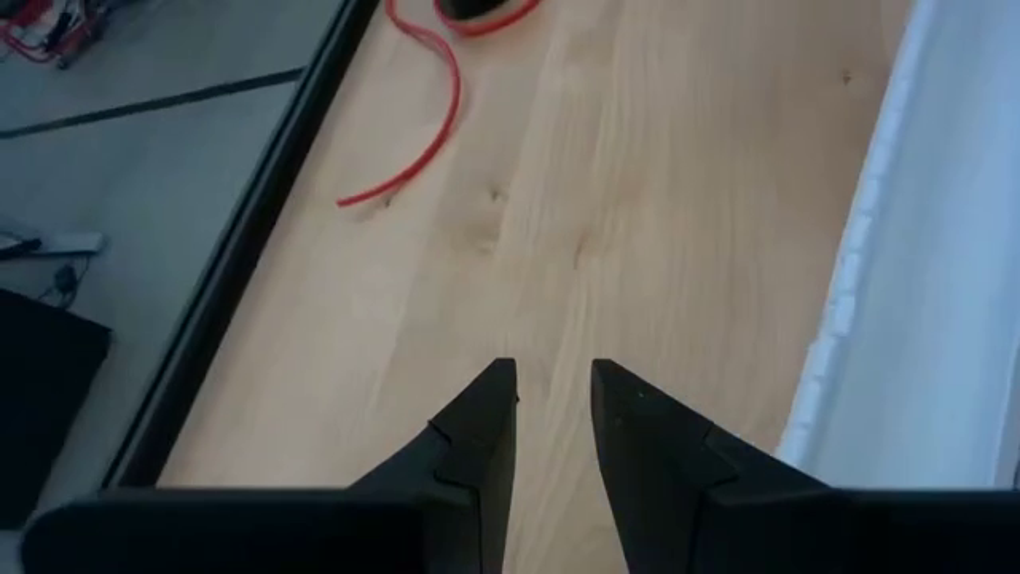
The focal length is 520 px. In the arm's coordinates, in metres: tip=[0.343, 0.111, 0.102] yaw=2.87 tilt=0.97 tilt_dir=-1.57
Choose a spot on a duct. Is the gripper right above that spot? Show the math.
Duct: pixel (942, 273)
Spot straight below the gripper: (642, 482)
Error right in the image ≈ 0.110 m
Error up in the image ≈ 0.053 m
Image right, in the arm's axes = (cos(yaw), sin(yaw)) = (cos(2.87), sin(2.87)) = (-0.963, 0.268)
Image up, in the arm's axes = (-sin(yaw), cos(yaw)) = (-0.268, -0.963)
Move = error right × image right + error up × image up = 0.110 × (-0.963, 0.268) + 0.053 × (-0.268, -0.963) = (-0.120, -0.022) m
New position = tip + move = (0.343, 0.111) + (-0.120, -0.022) = (0.223, 0.089) m
Distance to move = √((-0.120)² + (-0.022)²) = 0.122 m
Lined up (within 0.02 m)? 0.122 ≥ 0.02, so no
